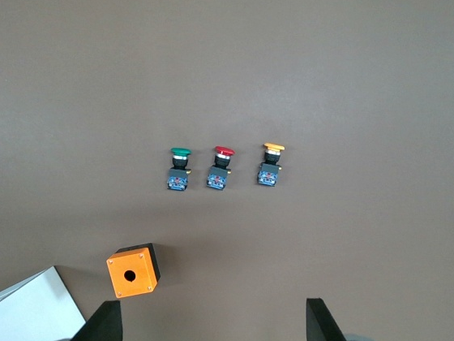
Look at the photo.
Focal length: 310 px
measured depth of the red-capped button: 58.1cm
